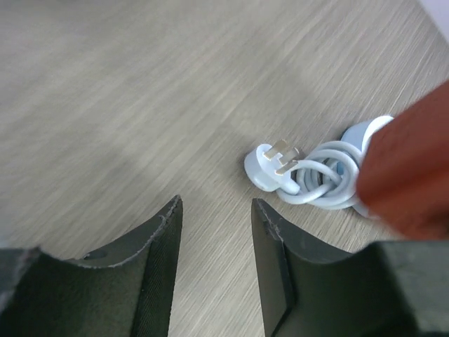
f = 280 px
> How far is the white plug at (270, 165) from my fingertips? Give it in m. Just the number.
0.076
